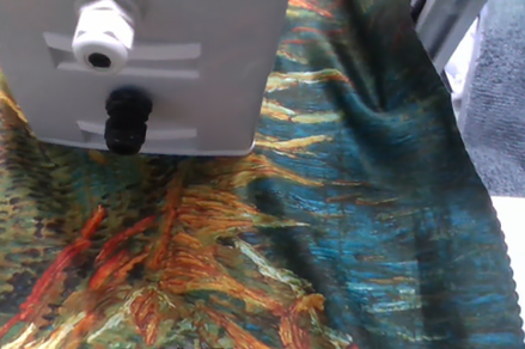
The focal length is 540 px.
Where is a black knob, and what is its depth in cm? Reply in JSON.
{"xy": [127, 117], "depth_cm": 32.8}
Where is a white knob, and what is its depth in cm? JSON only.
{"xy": [103, 32], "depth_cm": 24.3}
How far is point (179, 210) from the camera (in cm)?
39.0
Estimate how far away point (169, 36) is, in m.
0.281
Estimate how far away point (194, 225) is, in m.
0.386
